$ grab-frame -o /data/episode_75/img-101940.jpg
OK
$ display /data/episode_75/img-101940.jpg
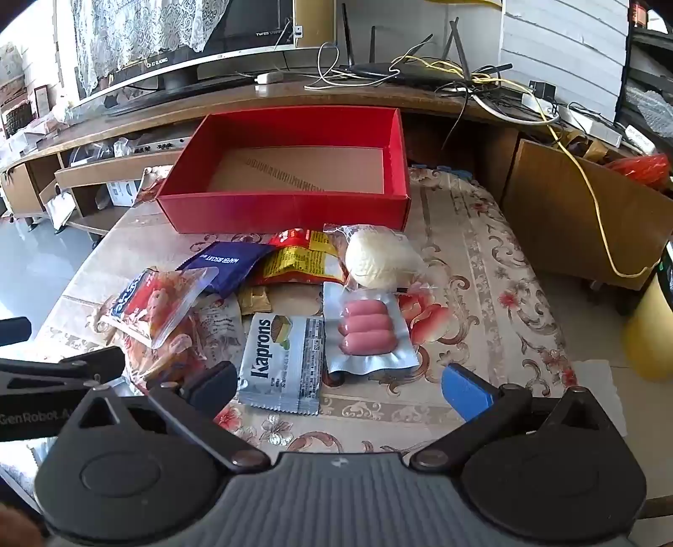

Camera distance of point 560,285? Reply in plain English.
The z-distance from the camera to point 560,285 is 26.0 inches.
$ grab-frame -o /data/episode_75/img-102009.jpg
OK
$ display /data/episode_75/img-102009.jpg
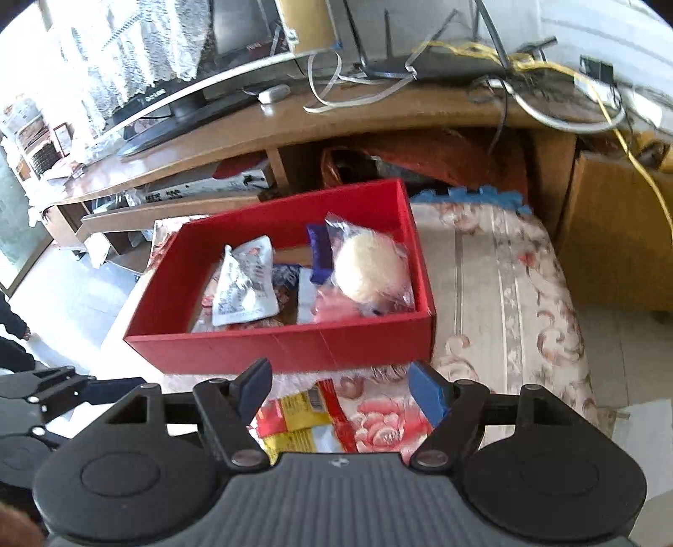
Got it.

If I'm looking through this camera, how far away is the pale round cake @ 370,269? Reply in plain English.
Along the camera's viewing axis, the pale round cake @ 370,269 is 9.7 inches out.
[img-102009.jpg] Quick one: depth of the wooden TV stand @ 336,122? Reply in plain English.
The wooden TV stand @ 336,122 has a depth from the camera of 13.1 inches.
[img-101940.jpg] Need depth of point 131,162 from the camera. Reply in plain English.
Point 131,162 has a depth from the camera of 19.9 inches.
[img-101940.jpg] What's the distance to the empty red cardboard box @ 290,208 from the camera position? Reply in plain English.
By my estimate, the empty red cardboard box @ 290,208 is 12.4 inches from the camera.
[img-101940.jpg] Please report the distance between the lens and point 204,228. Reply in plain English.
The distance from the camera to point 204,228 is 13.9 inches.
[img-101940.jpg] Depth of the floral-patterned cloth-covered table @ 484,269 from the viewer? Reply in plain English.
The distance between the lens and the floral-patterned cloth-covered table @ 484,269 is 12.5 inches.
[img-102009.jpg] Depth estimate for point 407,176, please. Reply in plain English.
From the lens, point 407,176 is about 18.2 inches away.
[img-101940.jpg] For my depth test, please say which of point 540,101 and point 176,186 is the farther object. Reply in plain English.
Of point 540,101 and point 176,186, the more remote from the camera is point 540,101.
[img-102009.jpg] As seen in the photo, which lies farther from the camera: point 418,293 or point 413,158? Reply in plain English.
Of point 418,293 and point 413,158, the camera is farther from point 413,158.
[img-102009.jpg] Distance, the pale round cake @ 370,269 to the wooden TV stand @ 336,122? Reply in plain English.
Going straight from the pale round cake @ 370,269 to the wooden TV stand @ 336,122 covers 8.0 inches.
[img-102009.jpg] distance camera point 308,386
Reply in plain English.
The distance between the lens and point 308,386 is 10.5 inches.
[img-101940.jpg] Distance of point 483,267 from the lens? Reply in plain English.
The range from the camera to point 483,267 is 12.6 inches.
